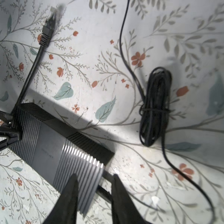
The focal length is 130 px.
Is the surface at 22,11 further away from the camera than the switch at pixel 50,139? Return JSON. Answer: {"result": true}
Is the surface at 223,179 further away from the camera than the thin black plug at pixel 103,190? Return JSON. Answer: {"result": false}
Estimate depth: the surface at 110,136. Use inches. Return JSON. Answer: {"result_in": 5.6}
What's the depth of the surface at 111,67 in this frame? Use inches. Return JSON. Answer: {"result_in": 5.3}
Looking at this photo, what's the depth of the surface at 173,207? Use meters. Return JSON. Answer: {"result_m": 0.131}
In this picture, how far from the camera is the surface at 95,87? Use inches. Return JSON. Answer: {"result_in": 5.6}
